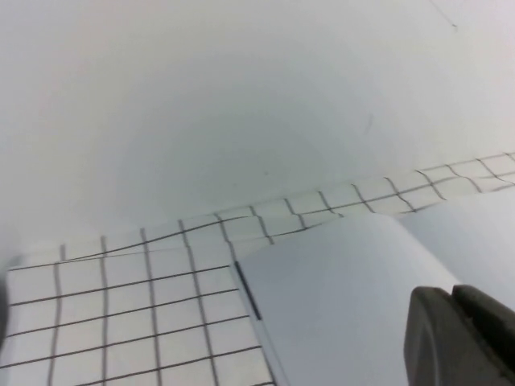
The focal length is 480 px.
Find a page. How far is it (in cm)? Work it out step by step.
Pixel: (331, 287)
Edges: (258, 331), (456, 280)
Size in the image = √((456 - 258)² + (331 - 280)²) = 204 px
Real size ≈ 21.5 cm
Depth = focal length · real size / size in the image = 480 · 21.5 / 204 = 50.6 cm
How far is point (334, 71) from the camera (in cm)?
56.6
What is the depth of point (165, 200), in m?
0.587
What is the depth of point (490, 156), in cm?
71.5
